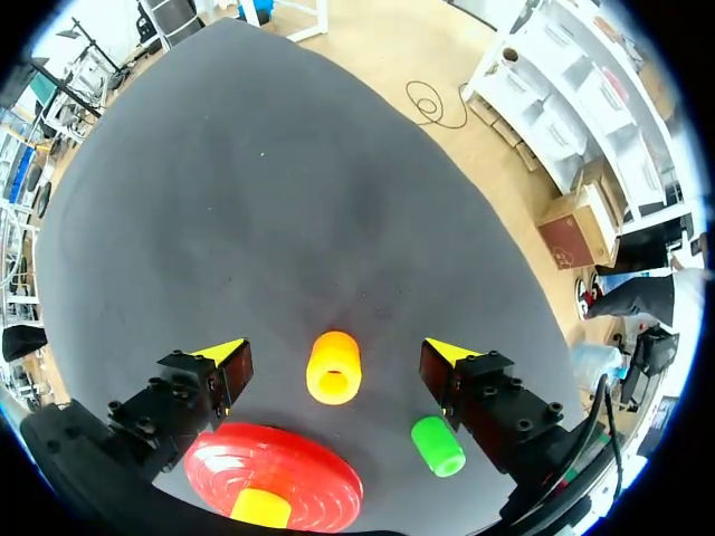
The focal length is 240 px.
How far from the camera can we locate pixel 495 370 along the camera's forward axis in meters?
0.063

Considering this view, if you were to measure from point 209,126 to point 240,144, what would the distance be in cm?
5.1

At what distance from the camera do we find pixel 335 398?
0.349 ft

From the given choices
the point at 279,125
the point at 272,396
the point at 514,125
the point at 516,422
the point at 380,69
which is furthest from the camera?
the point at 380,69

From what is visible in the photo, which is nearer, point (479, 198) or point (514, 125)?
point (479, 198)

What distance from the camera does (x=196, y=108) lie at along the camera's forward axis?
0.178 m

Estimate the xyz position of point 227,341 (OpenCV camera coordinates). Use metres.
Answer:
(-0.089, 0.061, 0.157)

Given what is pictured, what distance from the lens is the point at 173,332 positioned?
156 millimetres

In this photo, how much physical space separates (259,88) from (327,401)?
268mm

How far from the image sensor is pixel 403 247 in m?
0.165

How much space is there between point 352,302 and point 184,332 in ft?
0.462

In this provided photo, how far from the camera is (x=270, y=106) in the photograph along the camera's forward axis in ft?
0.582

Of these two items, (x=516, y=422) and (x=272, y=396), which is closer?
(x=516, y=422)

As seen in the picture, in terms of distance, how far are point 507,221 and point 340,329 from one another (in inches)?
44.48

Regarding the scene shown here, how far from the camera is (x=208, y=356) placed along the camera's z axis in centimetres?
7.6

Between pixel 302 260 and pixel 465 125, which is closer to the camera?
pixel 302 260

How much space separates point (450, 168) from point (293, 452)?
0.852ft

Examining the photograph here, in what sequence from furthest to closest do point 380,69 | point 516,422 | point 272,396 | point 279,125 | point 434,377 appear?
point 380,69
point 279,125
point 272,396
point 434,377
point 516,422

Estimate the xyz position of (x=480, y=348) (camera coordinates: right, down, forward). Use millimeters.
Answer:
(109, 71, 157)

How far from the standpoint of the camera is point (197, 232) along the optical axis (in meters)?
0.165

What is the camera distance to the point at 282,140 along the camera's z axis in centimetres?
17.4

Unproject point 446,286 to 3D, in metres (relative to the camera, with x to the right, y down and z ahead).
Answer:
(0.075, 0.019, 0.162)

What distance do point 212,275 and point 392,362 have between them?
0.149 m
